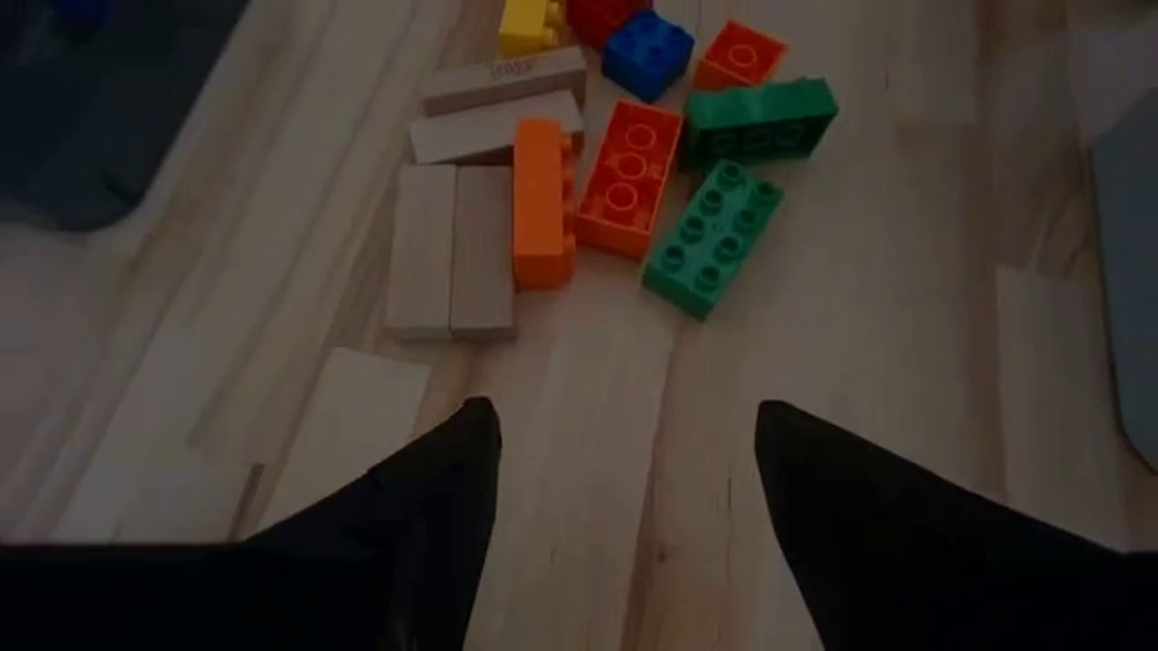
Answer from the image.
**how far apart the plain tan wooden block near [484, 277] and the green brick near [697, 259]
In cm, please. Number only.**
9

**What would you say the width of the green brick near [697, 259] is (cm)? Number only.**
3

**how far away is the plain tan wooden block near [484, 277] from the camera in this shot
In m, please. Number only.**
0.24

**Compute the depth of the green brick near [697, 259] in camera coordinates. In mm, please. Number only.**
239

